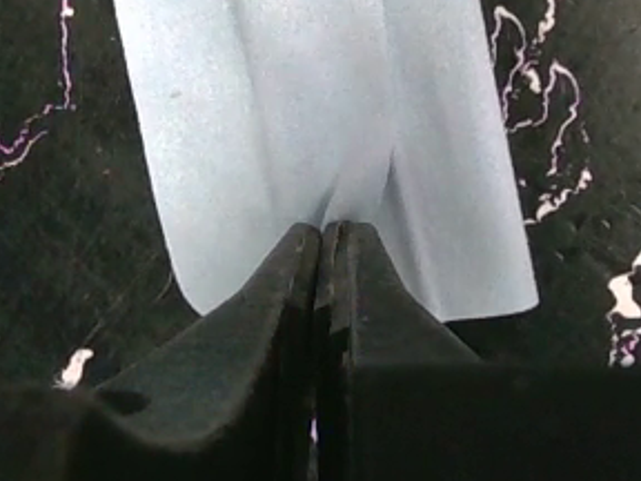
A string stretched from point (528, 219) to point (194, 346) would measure 7.6 cm.
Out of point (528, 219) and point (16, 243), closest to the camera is point (528, 219).
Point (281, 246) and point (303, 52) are 4.0 cm apart.
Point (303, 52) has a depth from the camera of 15.2 cm.
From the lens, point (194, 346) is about 9.3 cm away.
